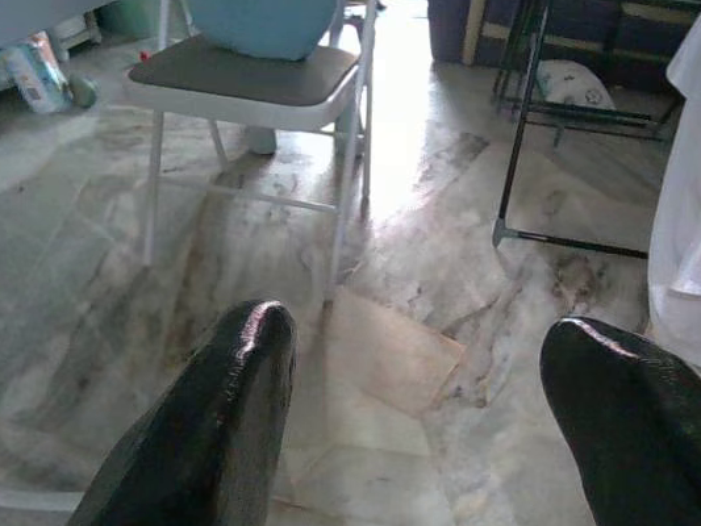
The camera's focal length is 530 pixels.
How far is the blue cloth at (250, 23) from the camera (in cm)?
96.1
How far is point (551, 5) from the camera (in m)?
1.08
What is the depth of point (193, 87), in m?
0.86
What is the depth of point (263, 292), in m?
1.09
